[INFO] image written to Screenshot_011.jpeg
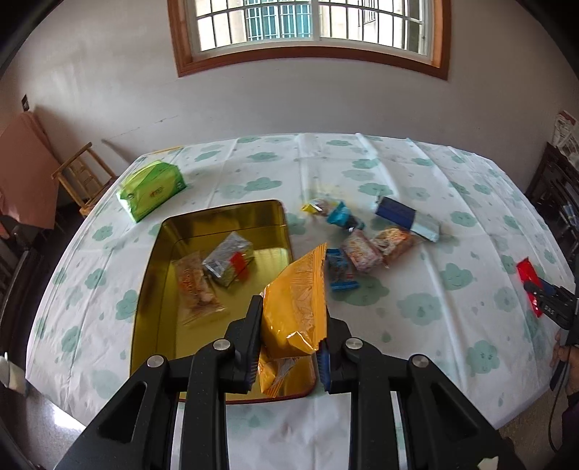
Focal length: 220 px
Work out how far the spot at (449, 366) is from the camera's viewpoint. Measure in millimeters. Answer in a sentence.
The spot at (449, 366) sits about 175 mm away.
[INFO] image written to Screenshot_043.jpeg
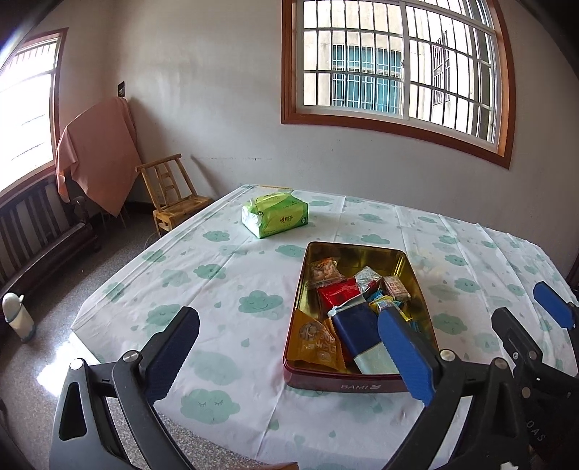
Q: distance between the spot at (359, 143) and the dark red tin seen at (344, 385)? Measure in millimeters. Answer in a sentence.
It comes to 1278 mm.
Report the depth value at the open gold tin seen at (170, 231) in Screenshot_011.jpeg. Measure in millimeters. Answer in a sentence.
The depth is 291 mm.
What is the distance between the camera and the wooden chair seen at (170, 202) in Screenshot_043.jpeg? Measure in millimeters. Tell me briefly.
Depth: 1509 mm.
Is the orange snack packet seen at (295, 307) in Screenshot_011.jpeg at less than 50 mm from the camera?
nope
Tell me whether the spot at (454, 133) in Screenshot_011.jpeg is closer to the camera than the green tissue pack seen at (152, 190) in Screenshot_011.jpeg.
nope
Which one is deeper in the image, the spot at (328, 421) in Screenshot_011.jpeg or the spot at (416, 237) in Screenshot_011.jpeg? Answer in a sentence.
The more distant is the spot at (416, 237) in Screenshot_011.jpeg.
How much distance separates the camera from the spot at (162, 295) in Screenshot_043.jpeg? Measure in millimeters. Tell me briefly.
Roughly 327 mm.
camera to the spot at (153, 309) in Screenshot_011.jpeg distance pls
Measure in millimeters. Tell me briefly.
Estimated at 222 mm.
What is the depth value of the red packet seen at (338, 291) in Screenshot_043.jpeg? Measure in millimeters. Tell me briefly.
Estimated at 296 mm.
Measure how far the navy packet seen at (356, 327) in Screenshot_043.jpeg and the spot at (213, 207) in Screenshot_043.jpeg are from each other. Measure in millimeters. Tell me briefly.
540 mm or so.
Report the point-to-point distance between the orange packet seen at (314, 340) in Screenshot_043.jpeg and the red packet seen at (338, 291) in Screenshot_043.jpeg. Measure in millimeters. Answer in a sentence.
That's roughly 84 mm.
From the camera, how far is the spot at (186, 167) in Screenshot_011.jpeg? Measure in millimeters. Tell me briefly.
About 484 mm from the camera.
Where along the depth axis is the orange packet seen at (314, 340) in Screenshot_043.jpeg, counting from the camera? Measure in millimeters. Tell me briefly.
About 237 mm.
